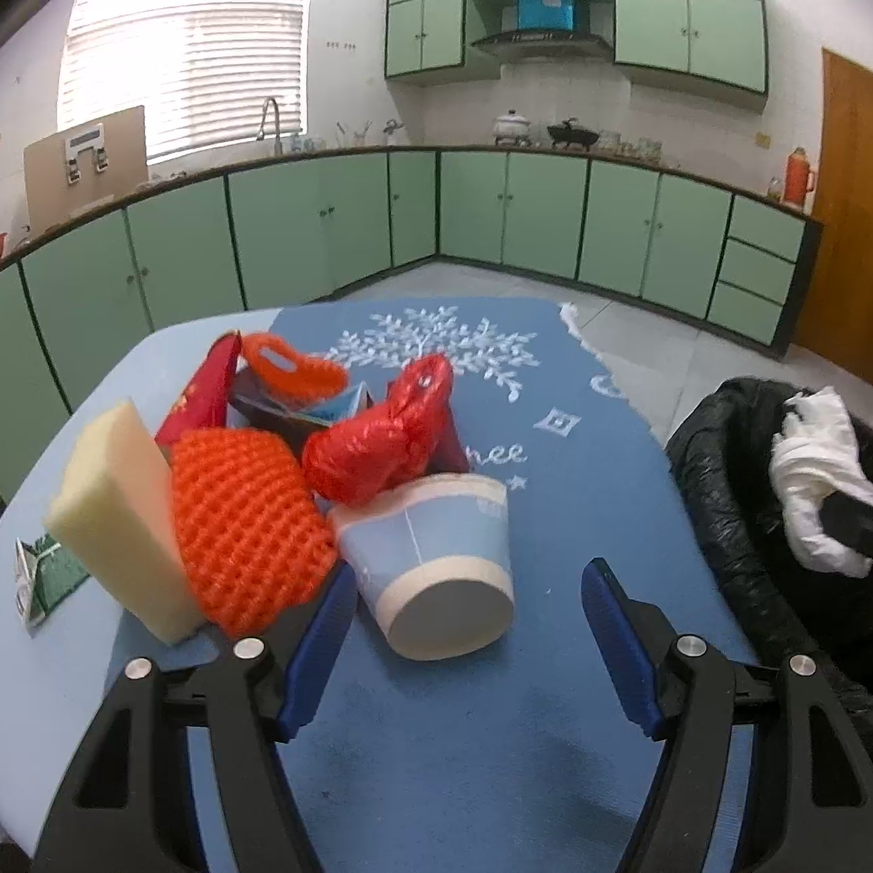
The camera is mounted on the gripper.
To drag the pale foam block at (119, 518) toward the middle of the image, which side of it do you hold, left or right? Right.
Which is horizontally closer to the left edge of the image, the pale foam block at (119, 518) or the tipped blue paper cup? The pale foam block.
